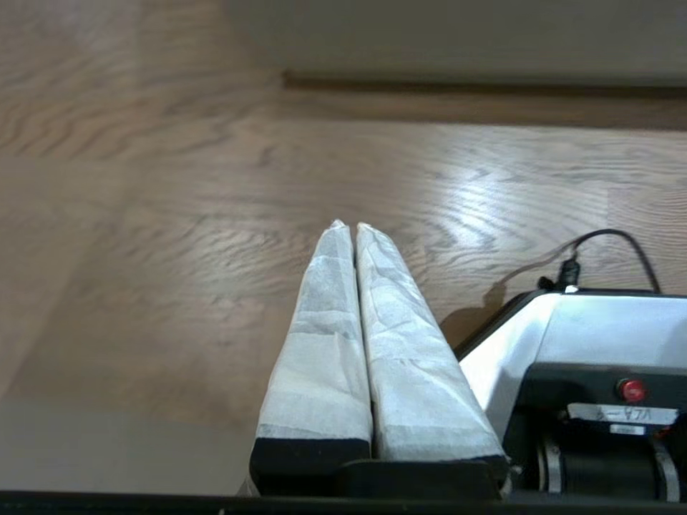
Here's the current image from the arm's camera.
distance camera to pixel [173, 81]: 36.8in
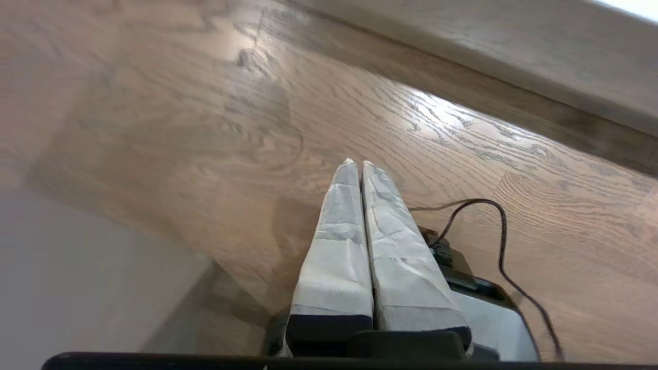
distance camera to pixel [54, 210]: 35.4in
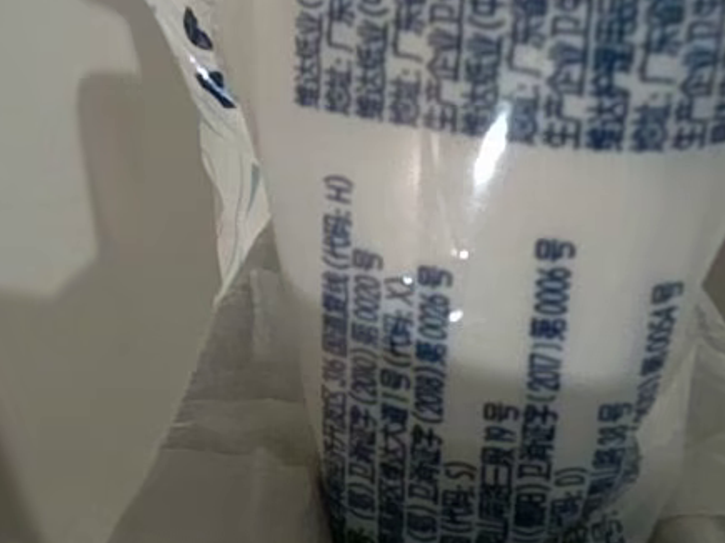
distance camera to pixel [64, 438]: 9.5in
